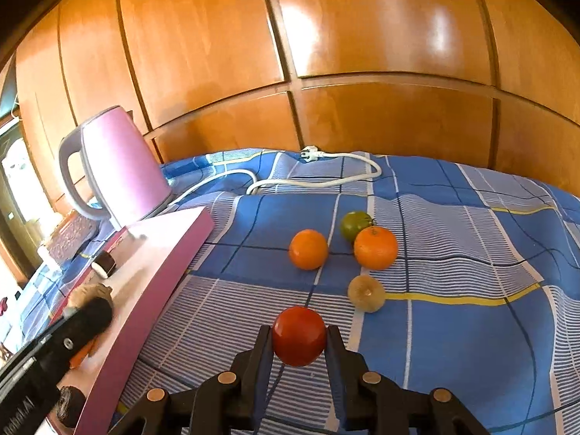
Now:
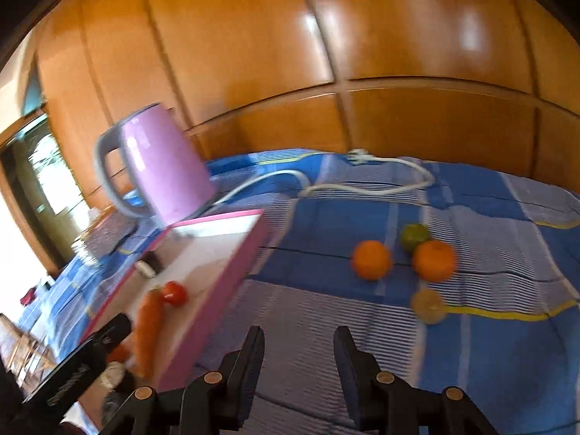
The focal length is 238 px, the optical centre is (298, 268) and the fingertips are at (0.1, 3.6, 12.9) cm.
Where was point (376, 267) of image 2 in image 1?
[311, 256]
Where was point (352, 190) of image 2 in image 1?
[298, 185]
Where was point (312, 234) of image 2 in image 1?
[254, 228]
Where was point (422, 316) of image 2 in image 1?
[358, 303]
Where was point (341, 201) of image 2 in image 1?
[286, 195]
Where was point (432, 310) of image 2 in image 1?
[367, 297]
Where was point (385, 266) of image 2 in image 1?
[324, 256]
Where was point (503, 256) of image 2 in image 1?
[455, 242]
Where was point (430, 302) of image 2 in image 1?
[364, 288]
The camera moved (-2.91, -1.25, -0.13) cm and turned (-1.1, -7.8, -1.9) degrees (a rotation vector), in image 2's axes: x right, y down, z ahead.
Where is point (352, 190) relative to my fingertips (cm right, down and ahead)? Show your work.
Same point in image 1: (298, 185)
Lens distortion: too large to triangulate
Estimated depth ≈ 28.3 cm
Right of the camera ≈ 6.8 cm
Down from the camera ≈ -9.8 cm
From the fingertips = (right, down, depth) − fingertips = (6.8, -9.8, 28.3) − (0.1, 3.6, 12.9) = (6.7, -13.4, 15.4) cm
Would closing now pinch that exact spot? no
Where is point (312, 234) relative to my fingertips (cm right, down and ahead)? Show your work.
Same point in image 1: (254, 228)
Lens distortion: small
Corrected for the turn = (254, 228) rotated by (1.1, 7.8, 1.9) degrees = (288, 223)
Parallax in x = 288 − 312 = -24 px
Pixels from centre = 288 − 298 = -10 px
Depth = (focal length × move right − pixels from centre × move ahead) / parallax = (238 × (-2.91) − (-10) × (-0.13)) / (-24) = (-692.58 − 1.3) / (-24) = -693.88 / (-24) = 28.9 cm
Right of the camera = (x − centre x) × depth / focal length = (312 − 298) × 28.9 / 238 = 1.7 cm
Down from the camera = (y − centre y) × depth / focal length = (234 − 268) × 28.9 / 238 = -4.1 cm
From the fingertips = (right, down, depth) − fingertips = (1.7, -4.1, 28.9) − (0.1, 3.6, 12.9) = (1.6, -7.7, 16.0) cm
Would closing now pinch that exact spot? no
